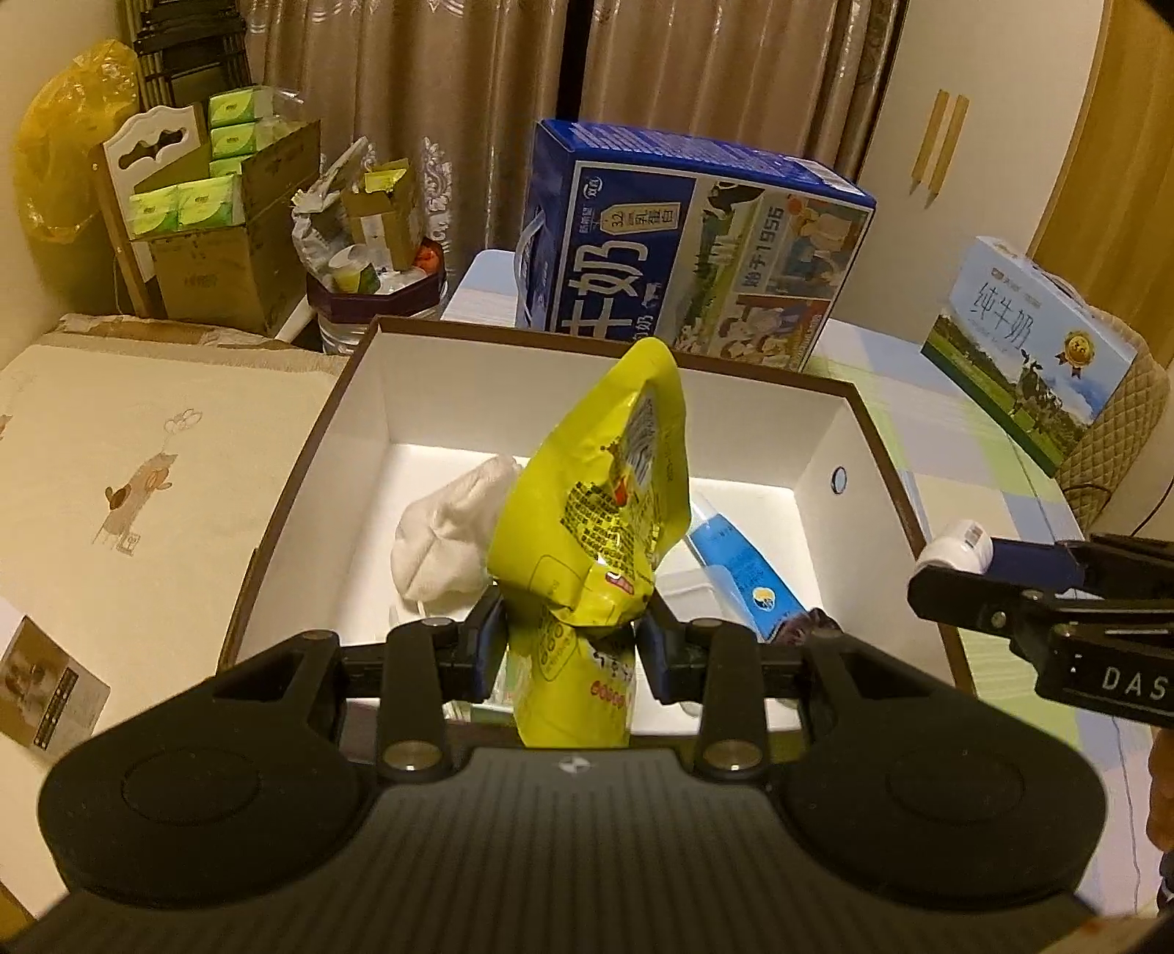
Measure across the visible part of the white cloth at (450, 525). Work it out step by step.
Physical size ~ 7.9 cm
Edges: (429, 601), (466, 472)
Size in the image = sqrt((466 - 429)**2 + (601 - 472)**2) = 134 px
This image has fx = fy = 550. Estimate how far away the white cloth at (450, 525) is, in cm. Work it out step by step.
Depth = focal length * physical size / size in the image = 550 * 7.9 / 134 = 32.4 cm
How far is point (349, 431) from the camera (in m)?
0.31
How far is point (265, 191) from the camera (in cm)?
84.9
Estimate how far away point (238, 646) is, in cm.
18.1
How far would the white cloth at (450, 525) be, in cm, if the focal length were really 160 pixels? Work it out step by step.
Depth = focal length * physical size / size in the image = 160 * 7.9 / 134 = 9.4 cm
